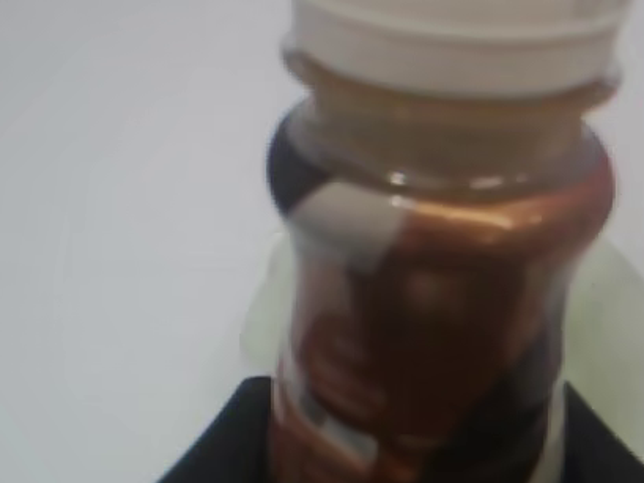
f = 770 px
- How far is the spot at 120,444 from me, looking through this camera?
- 39.9 cm.
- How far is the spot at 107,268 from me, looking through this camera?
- 50.6 cm.
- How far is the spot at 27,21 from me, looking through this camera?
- 80.1 cm.
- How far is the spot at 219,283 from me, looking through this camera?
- 49.3 cm.
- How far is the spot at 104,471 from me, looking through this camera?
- 38.7 cm.
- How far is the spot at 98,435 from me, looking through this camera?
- 40.4 cm.
